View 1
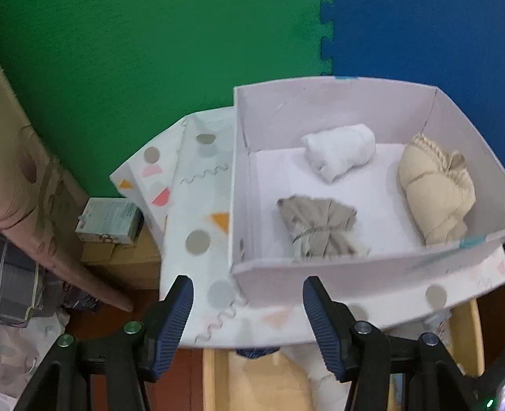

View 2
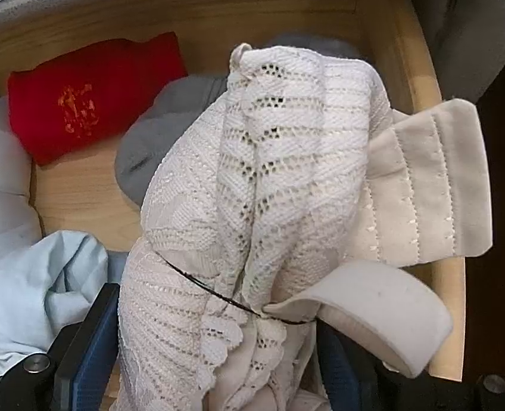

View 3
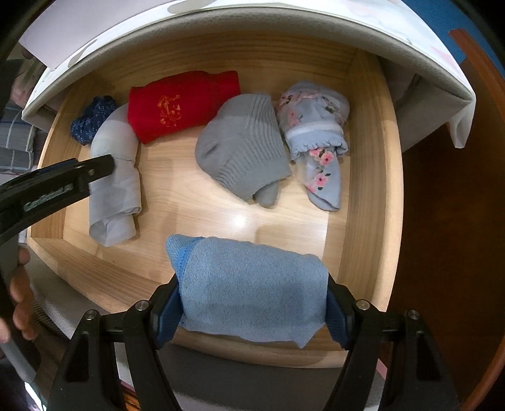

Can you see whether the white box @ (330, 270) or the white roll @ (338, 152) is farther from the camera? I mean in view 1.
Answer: Farther: the white roll
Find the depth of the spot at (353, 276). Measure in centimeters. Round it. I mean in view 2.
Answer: Roughly 8 cm.
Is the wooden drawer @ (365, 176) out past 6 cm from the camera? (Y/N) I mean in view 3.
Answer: Y
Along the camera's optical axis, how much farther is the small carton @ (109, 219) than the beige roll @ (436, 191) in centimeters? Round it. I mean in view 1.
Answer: 35 cm farther.
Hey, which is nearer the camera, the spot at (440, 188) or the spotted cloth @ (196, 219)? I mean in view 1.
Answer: The spot at (440, 188) is closer.
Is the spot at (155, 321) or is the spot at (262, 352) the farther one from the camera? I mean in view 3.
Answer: The spot at (262, 352) is further away.
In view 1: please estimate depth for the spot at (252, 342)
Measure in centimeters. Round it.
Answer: Around 21 cm.
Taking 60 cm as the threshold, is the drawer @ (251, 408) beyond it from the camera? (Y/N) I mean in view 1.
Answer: N
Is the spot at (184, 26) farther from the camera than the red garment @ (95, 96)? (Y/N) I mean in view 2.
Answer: Y
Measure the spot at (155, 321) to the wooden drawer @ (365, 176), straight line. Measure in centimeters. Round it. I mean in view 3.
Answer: Estimated: 17 cm.
